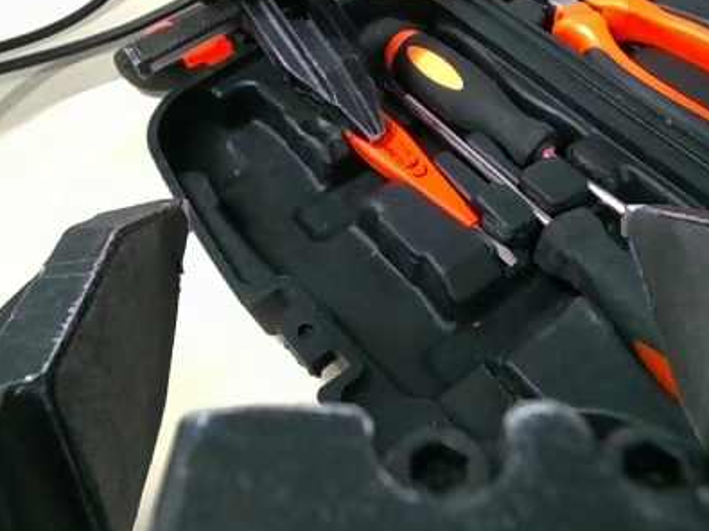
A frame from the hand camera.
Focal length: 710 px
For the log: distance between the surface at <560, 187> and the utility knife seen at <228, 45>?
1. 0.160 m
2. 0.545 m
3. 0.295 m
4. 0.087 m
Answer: 1
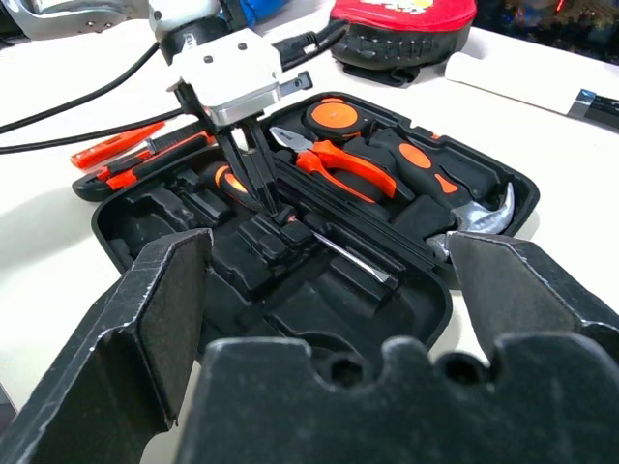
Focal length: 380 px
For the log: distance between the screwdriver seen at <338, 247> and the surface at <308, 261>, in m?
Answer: 0.023 m
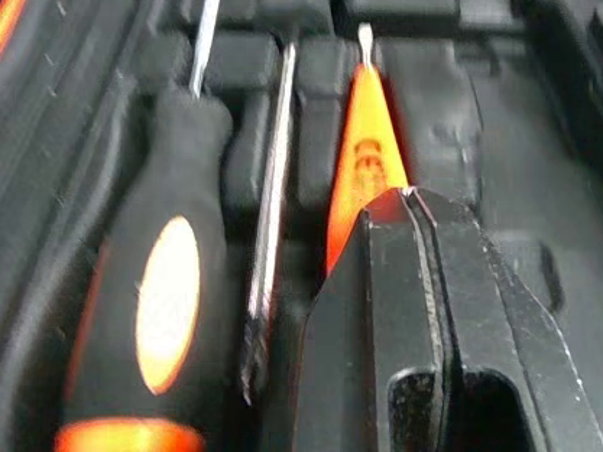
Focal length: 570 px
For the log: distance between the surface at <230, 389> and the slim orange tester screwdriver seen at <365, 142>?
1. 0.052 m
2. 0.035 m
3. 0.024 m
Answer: 1
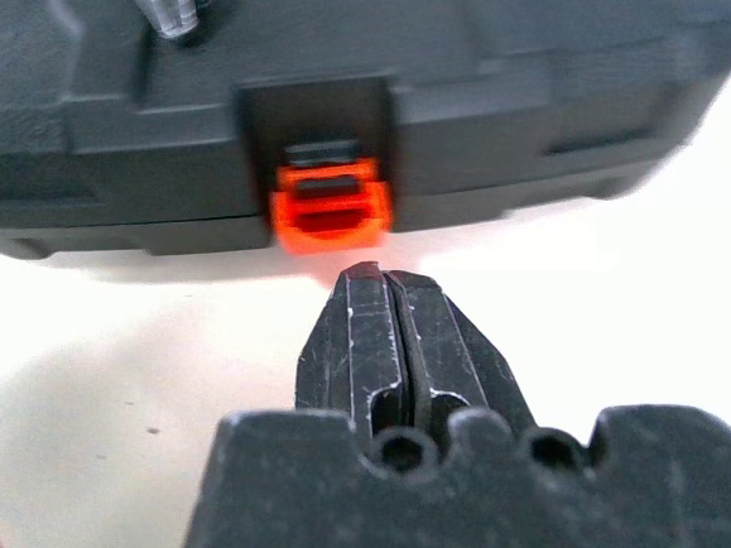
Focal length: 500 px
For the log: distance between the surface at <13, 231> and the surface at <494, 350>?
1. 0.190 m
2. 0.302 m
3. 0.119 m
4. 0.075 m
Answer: 3
